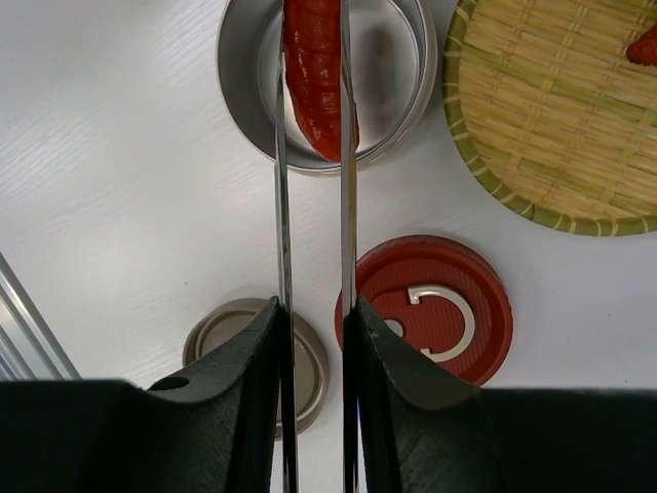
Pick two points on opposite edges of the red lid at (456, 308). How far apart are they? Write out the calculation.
Physical span ≈ 10.6 cm
Endpoints: (375, 247), (508, 347)
Span in pixels = √((508 − 375)² + (347 − 247)²) = 166 px
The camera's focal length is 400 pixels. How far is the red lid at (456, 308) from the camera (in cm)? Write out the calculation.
Depth = focal length × physical span / span in pixels = 400 × 10.6 / 166 = 25.5 cm
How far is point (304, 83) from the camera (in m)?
0.16
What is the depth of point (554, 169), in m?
0.23
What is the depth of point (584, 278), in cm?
25.0
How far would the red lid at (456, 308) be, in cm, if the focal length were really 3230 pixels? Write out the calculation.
Depth = focal length × physical span / span in pixels = 3230 × 10.6 / 166 = 206.3 cm
